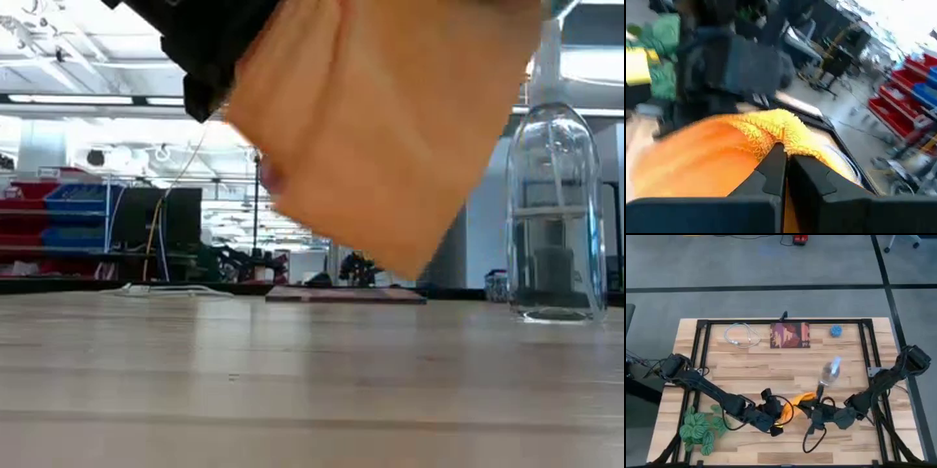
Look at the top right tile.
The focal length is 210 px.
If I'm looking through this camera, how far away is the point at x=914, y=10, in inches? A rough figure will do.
Around 132 inches.

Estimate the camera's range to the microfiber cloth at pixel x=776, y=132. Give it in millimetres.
It's about 103 millimetres away.

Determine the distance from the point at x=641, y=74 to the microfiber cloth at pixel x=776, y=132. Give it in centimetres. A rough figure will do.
That's roughly 11 centimetres.

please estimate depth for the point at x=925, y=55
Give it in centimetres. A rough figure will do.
316 centimetres or so.

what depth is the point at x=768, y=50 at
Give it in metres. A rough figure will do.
About 0.17 metres from the camera.

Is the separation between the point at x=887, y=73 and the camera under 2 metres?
No.

